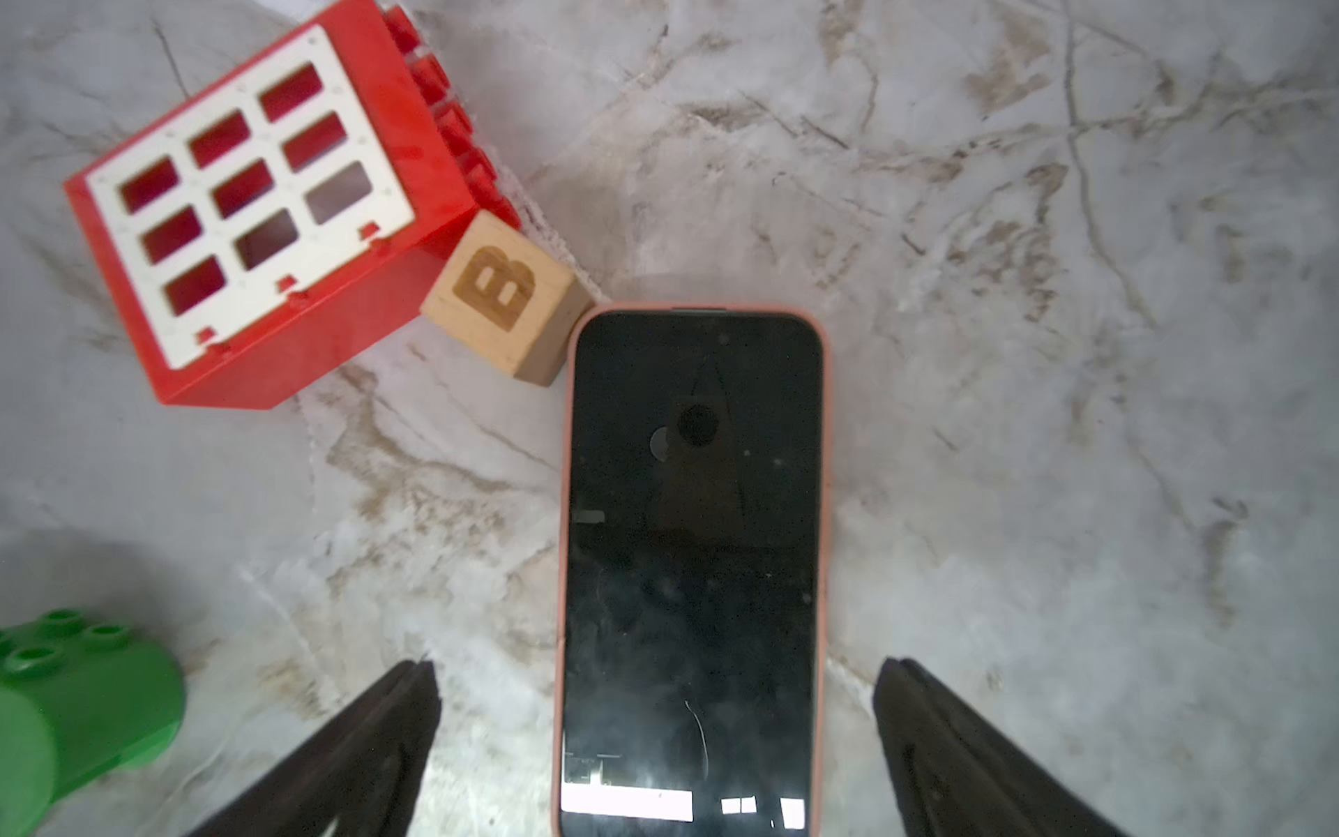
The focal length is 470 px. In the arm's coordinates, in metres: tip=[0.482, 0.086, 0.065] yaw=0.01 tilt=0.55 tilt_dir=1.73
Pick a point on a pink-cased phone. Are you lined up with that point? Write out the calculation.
Pink-cased phone: pixel (816, 792)
Spot straight below the gripper: (674, 622)
Error right in the image ≈ 0.039 m
Error up in the image ≈ -0.041 m
Image right, in the arm's axes = (cos(yaw), sin(yaw)) = (cos(0.01), sin(0.01)) = (1.000, 0.010)
Image up, in the arm's axes = (-sin(yaw), cos(yaw)) = (-0.010, 1.000)
Move = error right · image right + error up · image up = 0.039 · (1.000, 0.010) + (-0.041) · (-0.010, 1.000) = (0.039, -0.041) m
Target = tip + move = (0.482, 0.086) + (0.039, -0.041) = (0.521, 0.045) m
Length of the move = √(0.039² + (-0.041)²) = 0.057 m
Lined up (within 0.02 m)? 0.057 ≥ 0.02, so no
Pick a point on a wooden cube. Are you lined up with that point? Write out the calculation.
Wooden cube: pixel (509, 300)
Spot straight below the gripper: (674, 622)
Error right in the image ≈ -0.040 m
Error up in the image ≈ 0.077 m
Image right, in the arm's axes = (cos(yaw), sin(yaw)) = (cos(0.01), sin(0.01)) = (1.000, 0.010)
Image up, in the arm's axes = (-sin(yaw), cos(yaw)) = (-0.010, 1.000)
Move = error right · image right + error up · image up = -0.040 · (1.000, 0.010) + 0.077 · (-0.010, 1.000) = (-0.041, 0.077) m
Target = tip + move = (0.482, 0.086) + (-0.041, 0.077) = (0.441, 0.163) m
Length of the move = √((-0.041)² + 0.077²) = 0.087 m
Lined up (within 0.02 m)? 0.087 ≥ 0.02, so no
